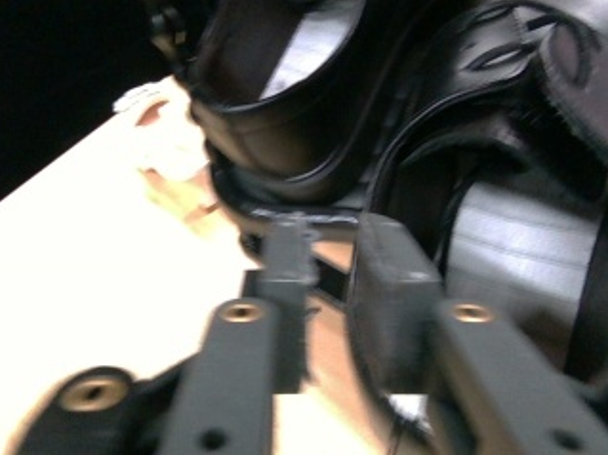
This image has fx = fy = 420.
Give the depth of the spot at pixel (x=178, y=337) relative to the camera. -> 33.0 centimeters
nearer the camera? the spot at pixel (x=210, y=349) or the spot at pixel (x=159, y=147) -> the spot at pixel (x=210, y=349)
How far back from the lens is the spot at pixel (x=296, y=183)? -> 22.9 centimeters
